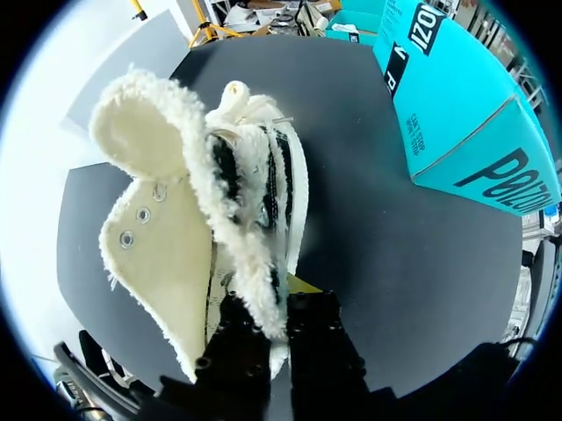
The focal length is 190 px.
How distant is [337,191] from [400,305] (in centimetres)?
13.6

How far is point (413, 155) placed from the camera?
0.153 metres

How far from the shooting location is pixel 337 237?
0.529 ft

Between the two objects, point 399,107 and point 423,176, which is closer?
point 423,176

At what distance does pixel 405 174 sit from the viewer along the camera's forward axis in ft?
0.550

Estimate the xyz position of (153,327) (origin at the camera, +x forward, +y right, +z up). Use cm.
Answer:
(15.2, -16.1, -14.8)

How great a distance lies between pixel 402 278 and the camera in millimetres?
146

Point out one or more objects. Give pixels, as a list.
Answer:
- teal shoebox (457, 104)

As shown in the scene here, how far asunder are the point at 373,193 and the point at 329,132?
0.261 feet

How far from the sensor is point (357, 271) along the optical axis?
0.153 meters

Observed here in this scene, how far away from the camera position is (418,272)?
0.145m

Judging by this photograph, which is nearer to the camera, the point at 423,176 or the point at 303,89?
the point at 423,176

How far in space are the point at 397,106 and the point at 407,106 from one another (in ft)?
0.100

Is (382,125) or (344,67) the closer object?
(382,125)

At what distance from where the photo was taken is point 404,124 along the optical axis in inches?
6.45

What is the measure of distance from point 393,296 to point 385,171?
12.8 cm

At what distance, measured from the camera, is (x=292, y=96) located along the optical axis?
0.654ft

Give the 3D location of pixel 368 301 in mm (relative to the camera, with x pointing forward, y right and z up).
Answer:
(145, 81, -87)
